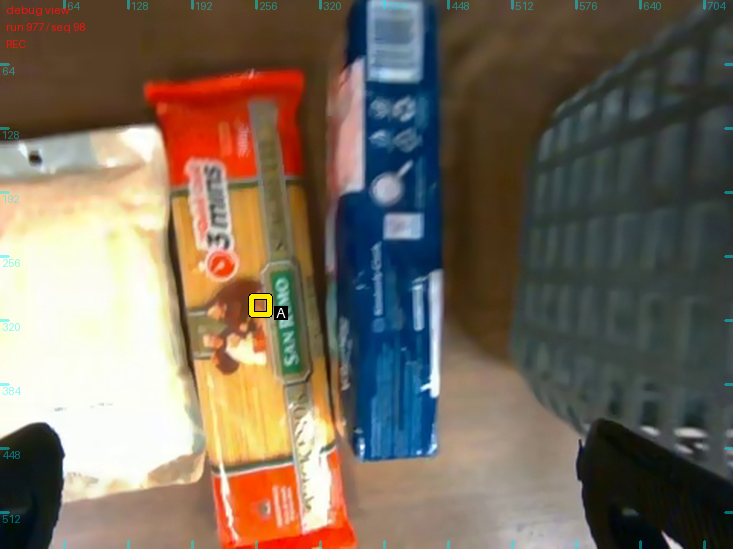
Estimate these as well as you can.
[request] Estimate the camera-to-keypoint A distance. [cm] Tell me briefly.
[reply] 31 cm.
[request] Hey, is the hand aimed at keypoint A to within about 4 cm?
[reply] No
